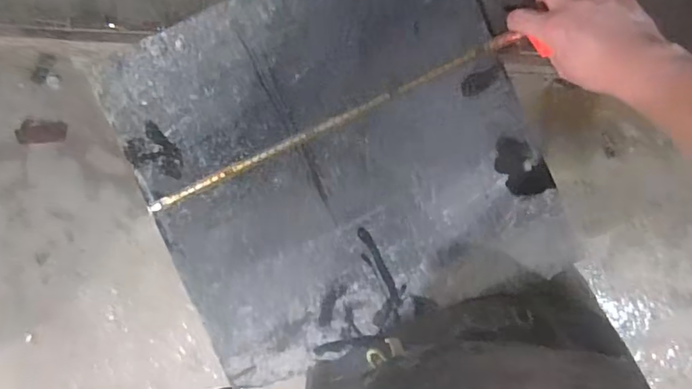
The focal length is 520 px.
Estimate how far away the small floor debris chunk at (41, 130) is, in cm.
136.4
